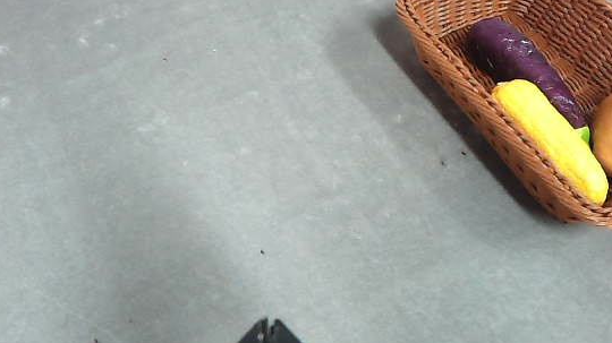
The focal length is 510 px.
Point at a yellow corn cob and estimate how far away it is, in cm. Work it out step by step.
Location: (526, 104)
Opposite edges: (541, 151), (570, 125)
Size in the image = √((570 - 541)² + (151 - 125)²) = 39 px
Physical size ≈ 3.3 cm
Depth = focal length · physical size / size in the image = 510 · 3.3 / 39 = 43.2 cm
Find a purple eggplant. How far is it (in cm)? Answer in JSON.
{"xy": [503, 51], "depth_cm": 49.6}
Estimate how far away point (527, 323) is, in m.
0.411
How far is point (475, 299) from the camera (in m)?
0.419
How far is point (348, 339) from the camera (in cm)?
40.1
